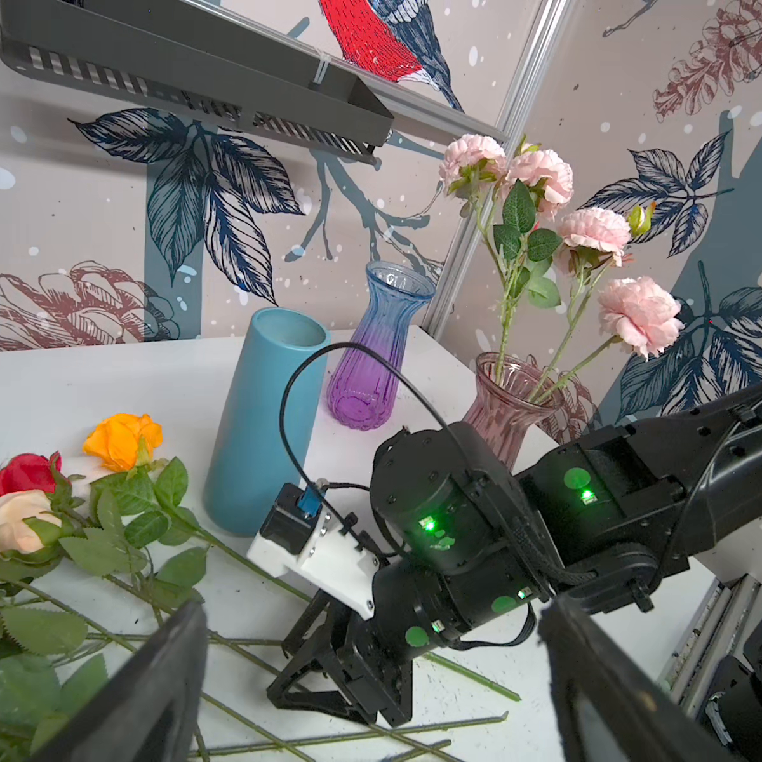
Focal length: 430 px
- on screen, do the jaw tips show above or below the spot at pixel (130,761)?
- above
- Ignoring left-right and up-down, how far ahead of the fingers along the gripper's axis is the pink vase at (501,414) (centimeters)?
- 30.6 centimeters
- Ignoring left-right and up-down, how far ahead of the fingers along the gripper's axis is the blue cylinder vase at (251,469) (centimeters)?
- 26.4 centimeters
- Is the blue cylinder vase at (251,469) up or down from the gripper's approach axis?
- down
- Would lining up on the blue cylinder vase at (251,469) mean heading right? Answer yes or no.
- no
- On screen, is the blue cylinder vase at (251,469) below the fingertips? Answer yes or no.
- no
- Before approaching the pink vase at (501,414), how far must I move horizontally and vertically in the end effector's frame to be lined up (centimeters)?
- right by 13.3 centimeters, then down by 14.2 centimeters
